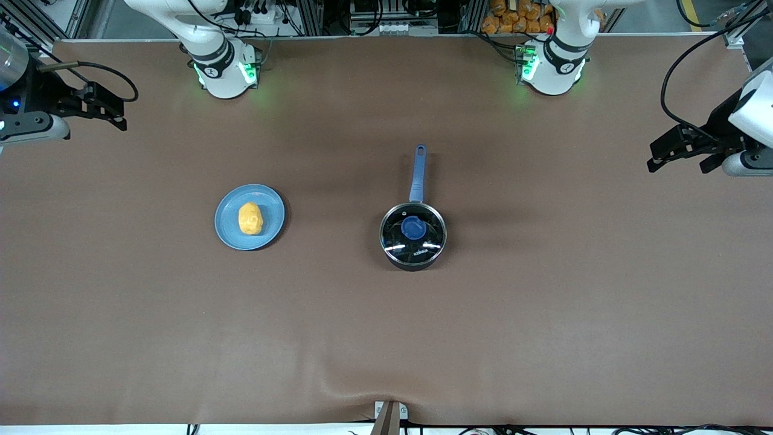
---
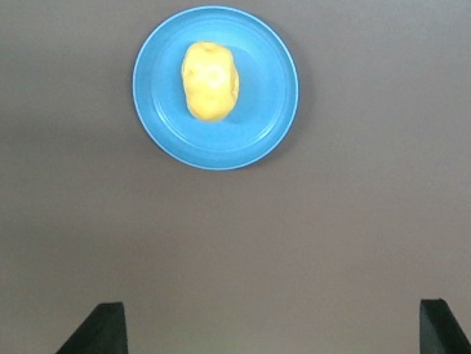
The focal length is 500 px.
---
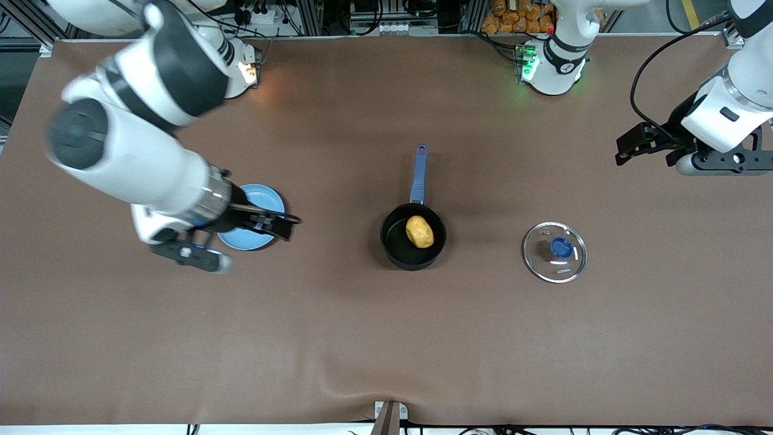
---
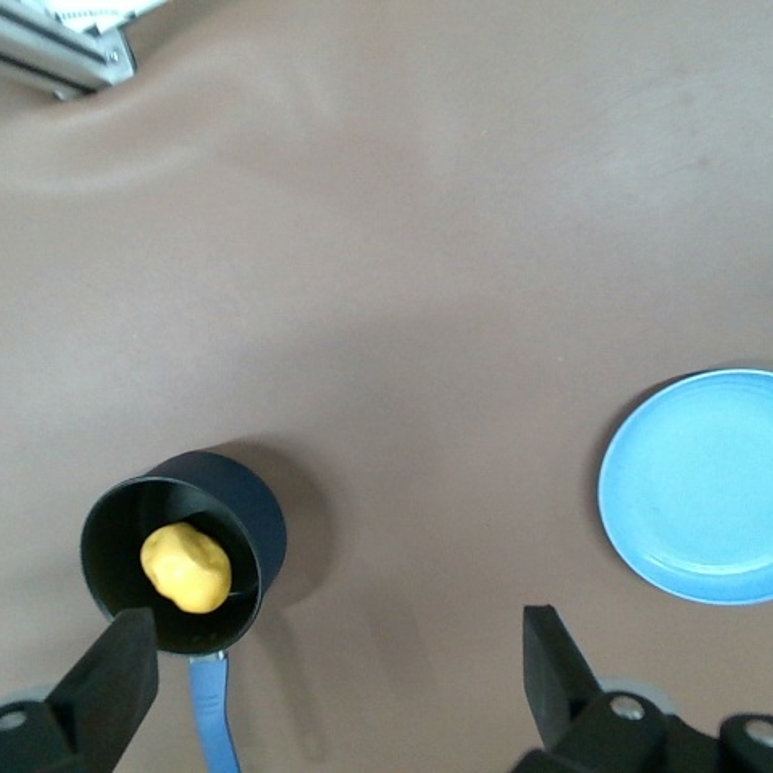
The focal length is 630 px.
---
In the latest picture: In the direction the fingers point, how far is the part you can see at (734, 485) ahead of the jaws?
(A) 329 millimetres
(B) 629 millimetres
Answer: (A)
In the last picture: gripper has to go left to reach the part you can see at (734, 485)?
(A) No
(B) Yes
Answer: (A)
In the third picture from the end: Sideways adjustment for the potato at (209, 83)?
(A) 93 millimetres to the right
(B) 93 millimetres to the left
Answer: (B)
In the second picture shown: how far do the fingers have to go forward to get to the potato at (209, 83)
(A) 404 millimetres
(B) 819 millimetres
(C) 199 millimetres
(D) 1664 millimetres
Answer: (A)
